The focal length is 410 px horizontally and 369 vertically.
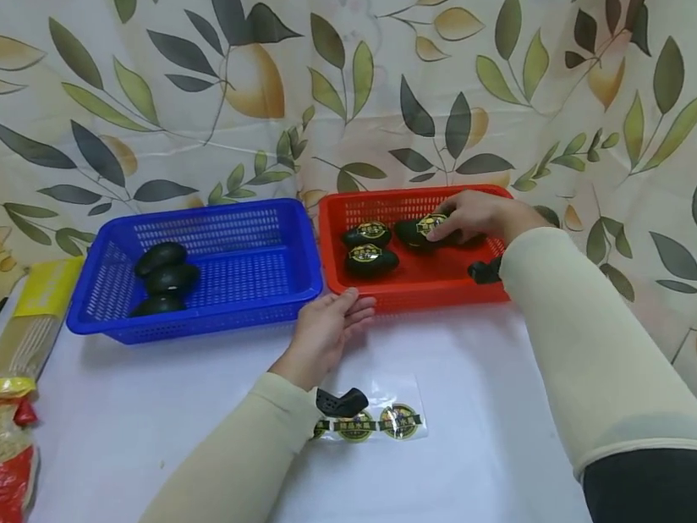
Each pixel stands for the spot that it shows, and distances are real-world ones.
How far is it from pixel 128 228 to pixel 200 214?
12.3cm

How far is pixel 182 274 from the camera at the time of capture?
0.675 m

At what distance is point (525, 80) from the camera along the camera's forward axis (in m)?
0.616

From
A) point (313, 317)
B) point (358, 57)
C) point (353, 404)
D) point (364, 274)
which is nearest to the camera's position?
point (353, 404)

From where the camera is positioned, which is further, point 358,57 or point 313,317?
point 358,57

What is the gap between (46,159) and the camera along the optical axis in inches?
22.90

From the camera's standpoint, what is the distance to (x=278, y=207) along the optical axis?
73.4 centimetres

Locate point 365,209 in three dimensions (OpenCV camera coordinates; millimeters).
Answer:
(32, -108, 759)

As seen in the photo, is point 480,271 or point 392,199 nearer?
point 480,271

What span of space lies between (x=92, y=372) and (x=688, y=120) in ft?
2.808

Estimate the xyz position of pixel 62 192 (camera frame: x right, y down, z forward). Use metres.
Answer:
(-0.453, -0.121, 0.631)

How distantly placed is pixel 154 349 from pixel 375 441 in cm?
36.2

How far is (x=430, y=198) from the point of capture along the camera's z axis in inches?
29.98

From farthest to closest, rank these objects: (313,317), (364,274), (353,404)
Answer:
(364,274) → (313,317) → (353,404)

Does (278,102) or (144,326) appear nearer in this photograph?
(144,326)

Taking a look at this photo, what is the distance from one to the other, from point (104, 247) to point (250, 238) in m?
0.238

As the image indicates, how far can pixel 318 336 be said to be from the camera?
0.476 metres

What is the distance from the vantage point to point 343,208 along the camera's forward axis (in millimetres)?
746

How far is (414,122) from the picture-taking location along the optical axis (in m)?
0.647

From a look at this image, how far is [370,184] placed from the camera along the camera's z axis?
738 mm

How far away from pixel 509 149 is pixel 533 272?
37.1 centimetres

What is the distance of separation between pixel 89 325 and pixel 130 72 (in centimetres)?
37.1

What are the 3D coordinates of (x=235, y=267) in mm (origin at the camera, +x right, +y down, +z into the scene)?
(-206, 11, 737)
